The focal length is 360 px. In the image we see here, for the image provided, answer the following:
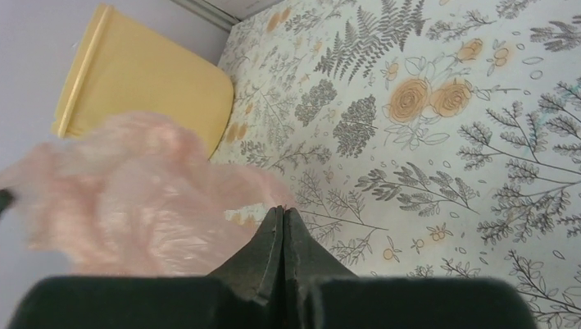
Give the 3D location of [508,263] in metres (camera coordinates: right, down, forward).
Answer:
(0.120, 0.055, 0.195)

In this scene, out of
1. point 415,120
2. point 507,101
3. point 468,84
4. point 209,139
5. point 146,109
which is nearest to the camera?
point 507,101

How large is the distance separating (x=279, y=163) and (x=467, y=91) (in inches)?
9.30

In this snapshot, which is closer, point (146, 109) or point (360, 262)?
point (360, 262)

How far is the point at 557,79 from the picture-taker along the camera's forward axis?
206 millimetres

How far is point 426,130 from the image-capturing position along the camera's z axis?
27.1cm

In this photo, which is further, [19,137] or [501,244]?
[19,137]

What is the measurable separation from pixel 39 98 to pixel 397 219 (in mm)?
739

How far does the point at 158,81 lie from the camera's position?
0.56m

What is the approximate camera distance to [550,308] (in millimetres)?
173

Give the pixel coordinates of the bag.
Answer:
(141, 191)

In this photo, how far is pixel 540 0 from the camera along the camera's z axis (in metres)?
0.23

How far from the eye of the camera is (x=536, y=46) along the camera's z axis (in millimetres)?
223

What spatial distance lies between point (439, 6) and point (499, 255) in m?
0.21

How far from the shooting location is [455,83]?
26.4cm

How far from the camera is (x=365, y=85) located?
0.35 metres

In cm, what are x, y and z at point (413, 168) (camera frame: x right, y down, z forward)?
(9.3, 0.3, 26.9)

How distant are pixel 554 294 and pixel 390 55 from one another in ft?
0.77
